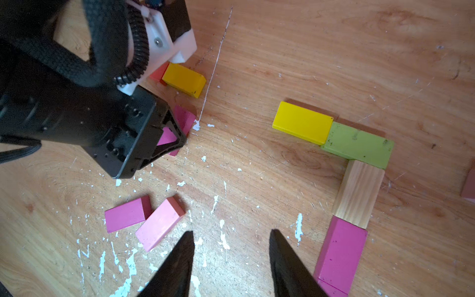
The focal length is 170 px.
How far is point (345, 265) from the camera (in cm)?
16.8
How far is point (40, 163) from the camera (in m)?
0.297
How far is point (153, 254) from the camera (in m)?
0.228
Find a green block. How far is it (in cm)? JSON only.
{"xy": [357, 143], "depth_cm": 17.8}
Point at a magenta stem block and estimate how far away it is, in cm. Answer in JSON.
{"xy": [340, 254], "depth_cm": 17.0}
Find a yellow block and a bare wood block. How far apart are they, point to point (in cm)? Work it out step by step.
Yellow block: at (302, 121), depth: about 19.3 cm
Bare wood block: at (358, 193), depth: about 17.4 cm
Difference in the image plane: about 8.8 cm
Depth difference = 19.3 - 17.4 = 1.9 cm
Total distance = sqrt(difference in the image plane^2 + depth difference^2) = sqrt(8.8^2 + 1.9^2) = 9.0 cm
